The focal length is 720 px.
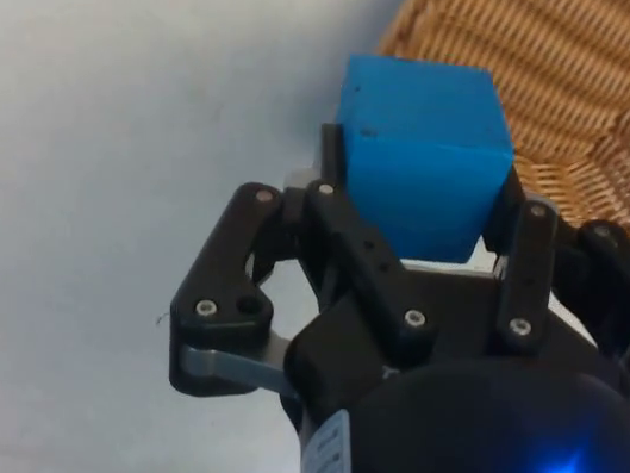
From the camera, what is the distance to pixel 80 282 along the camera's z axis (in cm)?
49.2

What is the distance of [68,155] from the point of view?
0.428m

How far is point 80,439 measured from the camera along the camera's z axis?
1.978 feet

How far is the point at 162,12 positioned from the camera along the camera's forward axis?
0.377 metres

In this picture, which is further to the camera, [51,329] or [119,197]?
[51,329]

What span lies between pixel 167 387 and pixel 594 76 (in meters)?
0.377

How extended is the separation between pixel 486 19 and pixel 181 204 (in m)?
0.208

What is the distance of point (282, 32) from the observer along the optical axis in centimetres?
38.6

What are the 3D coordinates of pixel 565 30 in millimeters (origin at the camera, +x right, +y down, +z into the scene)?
(128, -105, 377)

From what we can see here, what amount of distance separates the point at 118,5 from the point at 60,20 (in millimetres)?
31

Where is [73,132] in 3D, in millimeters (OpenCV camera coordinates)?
(-137, -59, 419)

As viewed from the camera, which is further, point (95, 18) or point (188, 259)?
point (188, 259)

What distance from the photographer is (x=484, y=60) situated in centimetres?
38.6

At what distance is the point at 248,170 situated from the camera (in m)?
0.440

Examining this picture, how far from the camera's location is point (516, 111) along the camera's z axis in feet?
1.334

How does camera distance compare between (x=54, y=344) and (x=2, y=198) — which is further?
(x=54, y=344)

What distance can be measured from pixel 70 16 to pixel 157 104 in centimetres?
6.2

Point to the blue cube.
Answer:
[423,149]
